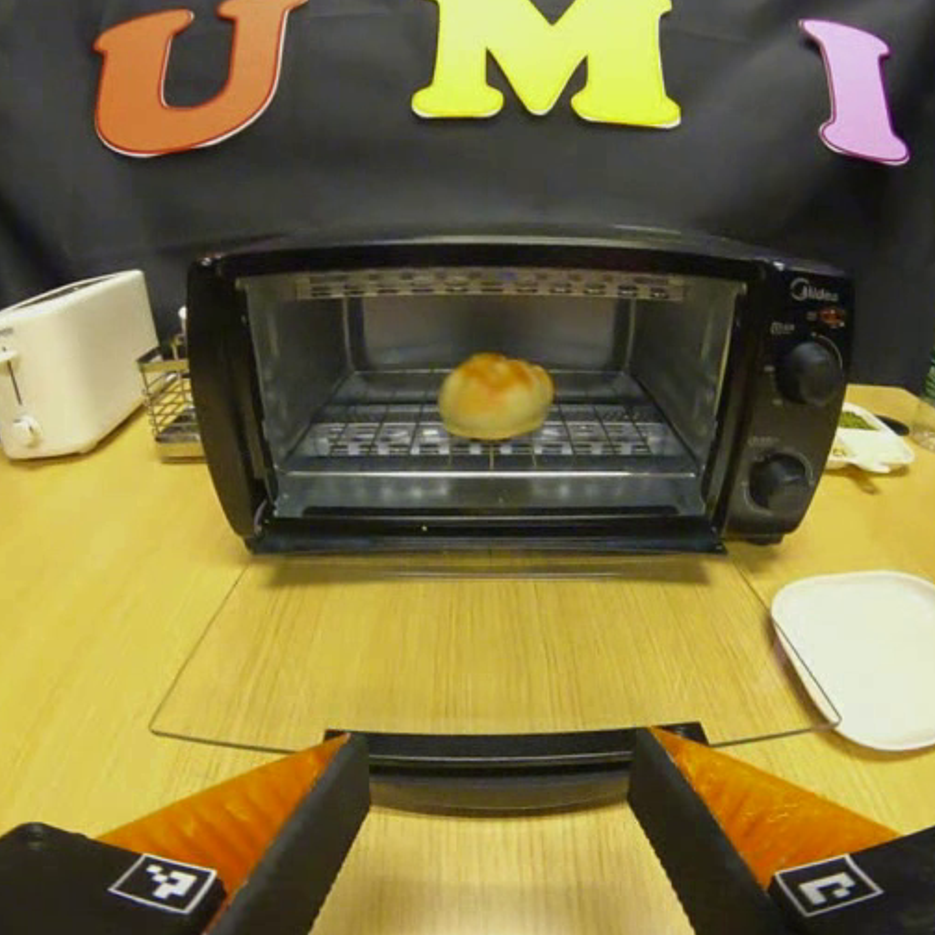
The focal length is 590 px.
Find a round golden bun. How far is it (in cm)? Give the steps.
Position in the image: (496, 390)
Edge pixels: (443, 386), (545, 411)
Apparent size = √((545 - 443)² + (411 - 386)²) = 105 px
Real size ≈ 6.2 cm
Distance from the camera = focal length × real size / apparent size = 590 × 6.2 / 105 = 34.8 cm
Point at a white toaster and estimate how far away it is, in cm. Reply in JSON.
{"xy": [60, 344], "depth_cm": 38.1}
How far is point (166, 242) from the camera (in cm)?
58.9
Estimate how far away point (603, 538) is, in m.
0.322
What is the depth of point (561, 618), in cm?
29.5
